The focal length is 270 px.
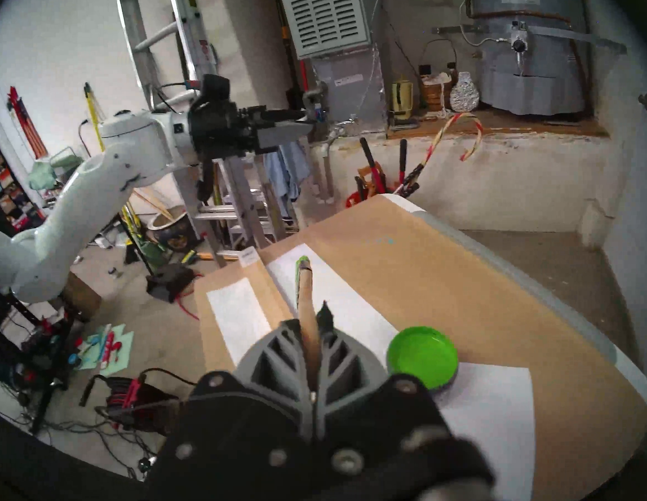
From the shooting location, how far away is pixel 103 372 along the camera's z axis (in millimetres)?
1369

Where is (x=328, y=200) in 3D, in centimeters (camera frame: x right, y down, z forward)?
(3.7, -32.1, 171.6)

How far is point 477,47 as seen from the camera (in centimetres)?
122.6

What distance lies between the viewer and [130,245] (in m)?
2.240

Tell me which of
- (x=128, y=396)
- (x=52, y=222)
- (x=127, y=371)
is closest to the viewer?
(x=52, y=222)

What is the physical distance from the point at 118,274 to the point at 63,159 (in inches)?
48.65

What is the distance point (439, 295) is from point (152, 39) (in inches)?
59.41

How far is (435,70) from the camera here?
59.30 inches

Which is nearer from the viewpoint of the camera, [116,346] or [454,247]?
[454,247]

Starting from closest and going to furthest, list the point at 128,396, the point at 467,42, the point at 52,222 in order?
the point at 52,222, the point at 128,396, the point at 467,42

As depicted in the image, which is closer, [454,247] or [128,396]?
[454,247]

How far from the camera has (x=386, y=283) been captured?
43.7 cm

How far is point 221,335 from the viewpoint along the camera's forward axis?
0.423 metres

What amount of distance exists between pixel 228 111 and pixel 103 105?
223.8 cm

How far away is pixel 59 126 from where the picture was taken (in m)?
1.898

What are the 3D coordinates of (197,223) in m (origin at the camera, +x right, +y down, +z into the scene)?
(-0.748, -0.163, 1.548)

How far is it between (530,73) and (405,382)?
1.568 m

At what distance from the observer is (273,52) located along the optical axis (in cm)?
146.9

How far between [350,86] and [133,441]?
83.14 inches

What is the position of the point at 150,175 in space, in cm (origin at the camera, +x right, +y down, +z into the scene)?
(-24.5, -10.8, 35.3)

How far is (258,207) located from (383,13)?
1.430 m

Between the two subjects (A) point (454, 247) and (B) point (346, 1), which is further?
(B) point (346, 1)

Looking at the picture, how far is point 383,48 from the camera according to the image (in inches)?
55.55
